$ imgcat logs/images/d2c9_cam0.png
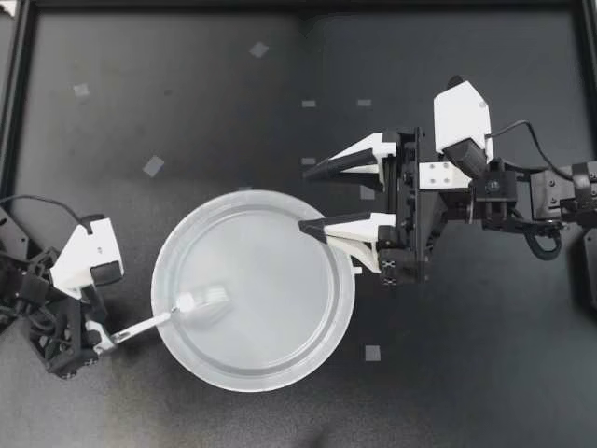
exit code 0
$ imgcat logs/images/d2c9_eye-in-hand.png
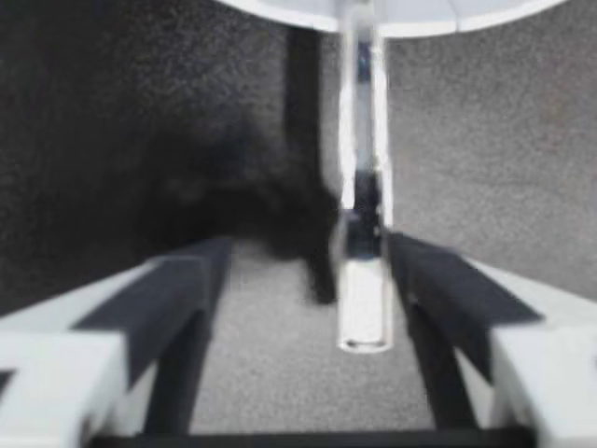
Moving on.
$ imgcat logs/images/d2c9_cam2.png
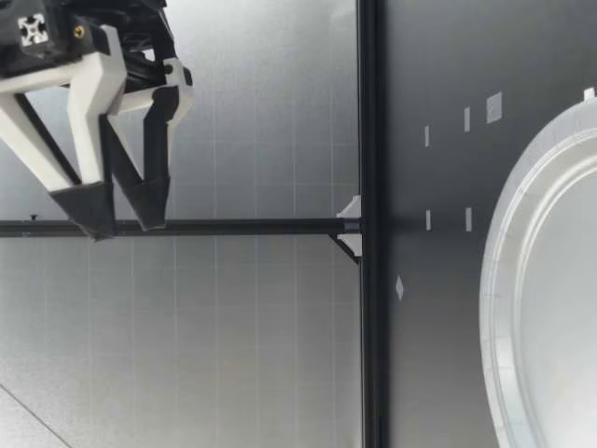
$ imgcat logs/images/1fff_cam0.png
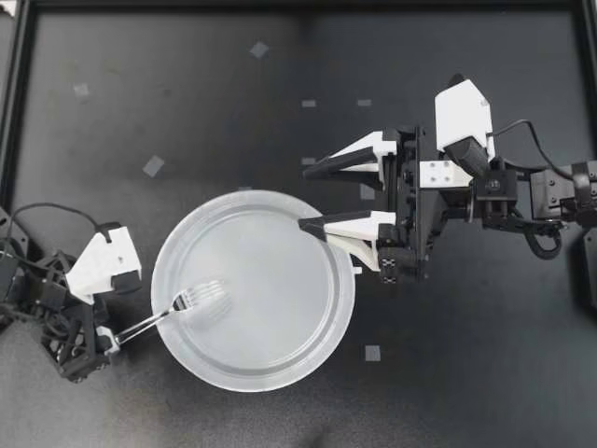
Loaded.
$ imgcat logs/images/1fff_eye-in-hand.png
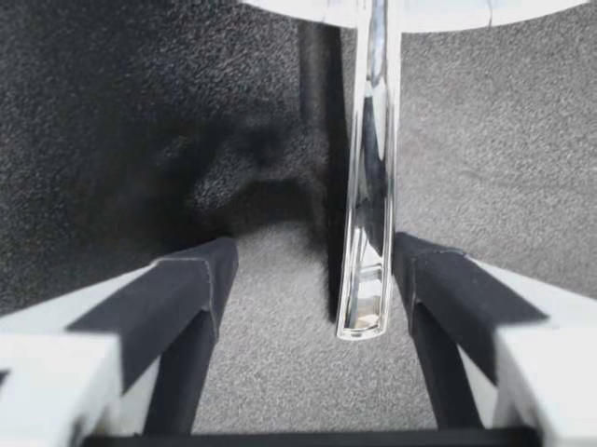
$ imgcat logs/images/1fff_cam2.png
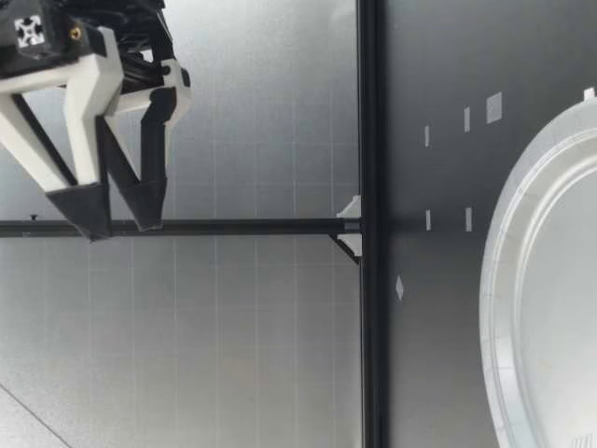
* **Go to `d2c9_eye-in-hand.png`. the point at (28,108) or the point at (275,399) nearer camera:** point at (28,108)
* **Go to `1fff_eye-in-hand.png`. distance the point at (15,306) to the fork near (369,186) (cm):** 9.5
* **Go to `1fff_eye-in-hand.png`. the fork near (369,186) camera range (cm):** 14.2
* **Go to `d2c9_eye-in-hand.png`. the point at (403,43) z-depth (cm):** 16.8
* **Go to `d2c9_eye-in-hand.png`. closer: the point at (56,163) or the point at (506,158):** point at (56,163)
